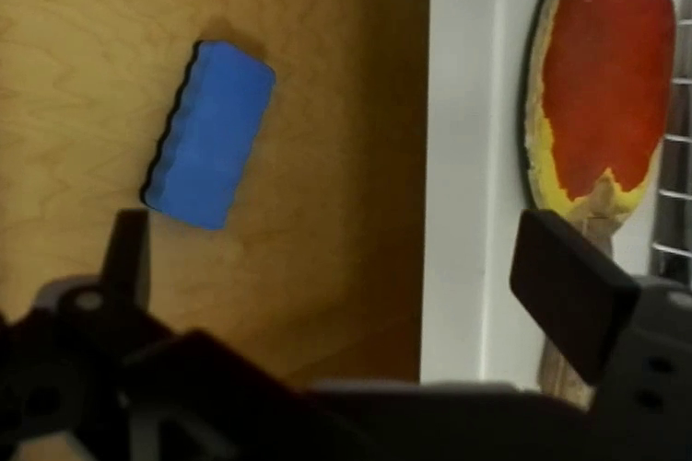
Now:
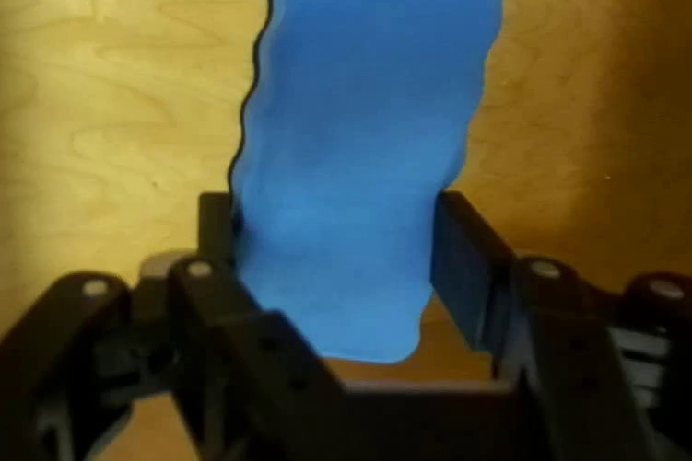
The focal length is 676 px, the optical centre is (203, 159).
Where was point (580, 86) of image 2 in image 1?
[335, 209]
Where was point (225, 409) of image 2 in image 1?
on the gripper
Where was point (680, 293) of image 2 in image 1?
on the gripper
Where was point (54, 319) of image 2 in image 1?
on the gripper
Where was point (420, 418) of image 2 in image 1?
on the gripper
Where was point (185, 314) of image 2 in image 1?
on the gripper
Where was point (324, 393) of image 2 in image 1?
on the gripper
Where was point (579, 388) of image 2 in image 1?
on the gripper
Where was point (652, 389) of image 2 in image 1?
on the gripper
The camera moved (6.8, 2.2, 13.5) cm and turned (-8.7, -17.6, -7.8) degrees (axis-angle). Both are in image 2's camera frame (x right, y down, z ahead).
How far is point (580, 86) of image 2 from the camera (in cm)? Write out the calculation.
Match in image 1: (335, 209)
Lens distortion: small
With the camera's turn undone = (335, 209) rotated by (8.7, 17.6, 7.8) degrees = (569, 140)
Disparity in y = 140 - 86 = 54 px
Pixels from centre = 140 - 159 = -19 px
Depth = (focal length * move down - pixels from centre * move ahead) / disparity = (676 * 2.2 - (-19) * 13.5) / 54 = (1487.2 - (-256.5)) / 54 = 1743.7 / 54 = 32.3 cm
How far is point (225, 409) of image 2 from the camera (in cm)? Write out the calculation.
Match in image 1: it moves with the camera, so can't triangulate
Estimated depth: about 10.1 cm
